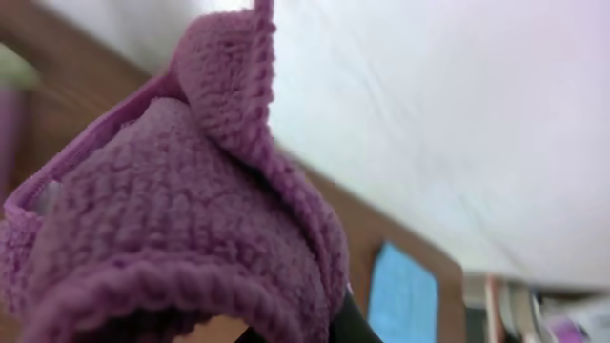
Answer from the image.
[request] When you look at this picture and think about how far things are from the camera, which would you say is nearer, the spot at (133, 30) or the spot at (349, 316)? Format: JSON
[reply] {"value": "spot at (349, 316)"}
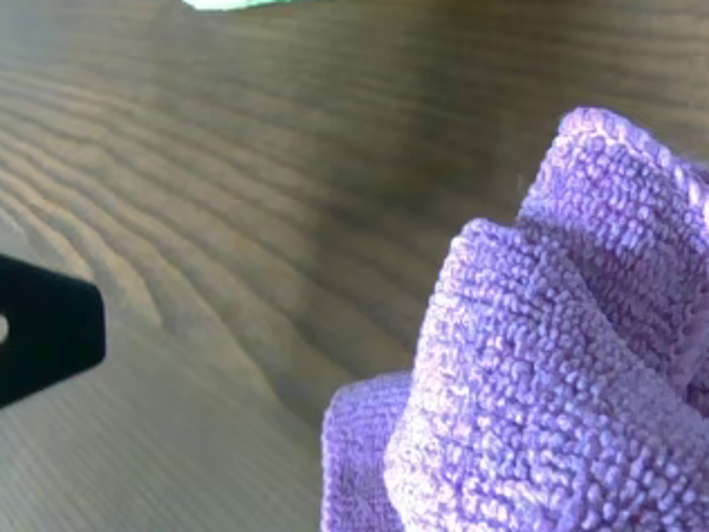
[request] When you look at this picture and think about how far things are from the camera, which would you say is nearer, the spot at (229, 288) or the spot at (261, 19)? Format: JSON
[reply] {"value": "spot at (229, 288)"}
